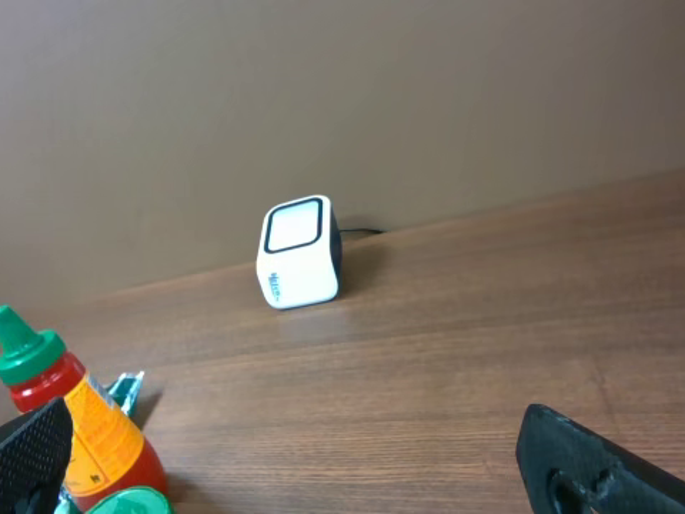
Input: distance camera point column 574, row 117
[inches]
Output: 21.4 inches.
Input: Determine the distance from point column 588, row 469 to point column 665, row 49. [inches]
Output: 22.3 inches.
Input: What's the camera depth reading for point column 113, row 307? [inches]
Output: 27.7 inches.
Input: distance from camera to point column 7, row 433? [inches]
Output: 2.8 inches.
Input: Please estimate how far point column 574, row 117 lies from point column 7, row 433. [inches]
Output: 23.5 inches.
